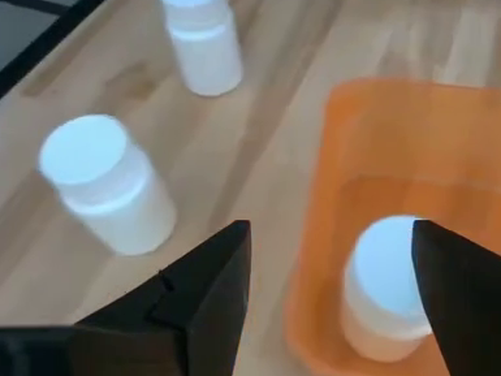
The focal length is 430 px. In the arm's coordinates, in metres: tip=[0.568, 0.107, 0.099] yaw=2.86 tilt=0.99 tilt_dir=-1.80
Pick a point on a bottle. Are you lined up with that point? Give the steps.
Bottle: at (388, 284)
Where the gripper would land if it went straight down: (340, 315)
Gap right in the picture ≈ 0.016 m
Gap up in the picture ≈ 0.003 m
Picture right, in the arm's axes = (cos(yaw), sin(yaw)) = (cos(2.86), sin(2.86)) = (-0.961, 0.278)
Picture up, in the arm's axes = (-sin(yaw), cos(yaw)) = (-0.278, -0.961)
Move = gap right × picture right + gap up × picture up = 0.016 × (-0.961, 0.278) + 0.003 × (-0.278, -0.961) = (-0.016, 0.002) m
Goal = tip + move = (0.568, 0.107) + (-0.016, 0.002) = (0.552, 0.109) m
Length of the move = √((-0.016)² + 0.002²) = 0.016 m
Lined up (within 0.02 m)? 0.016 < 0.02, so yes
